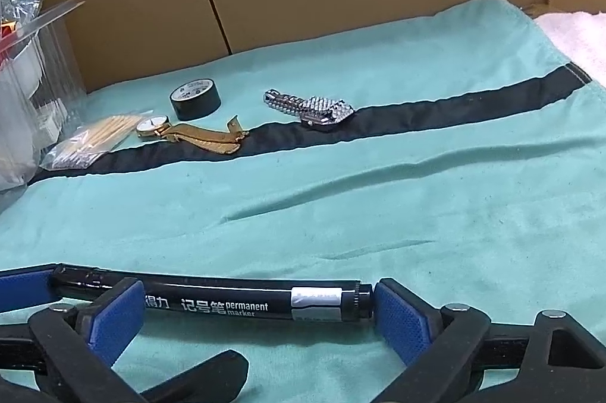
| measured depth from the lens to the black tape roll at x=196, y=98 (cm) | 34 |
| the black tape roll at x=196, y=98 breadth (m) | 0.04 |
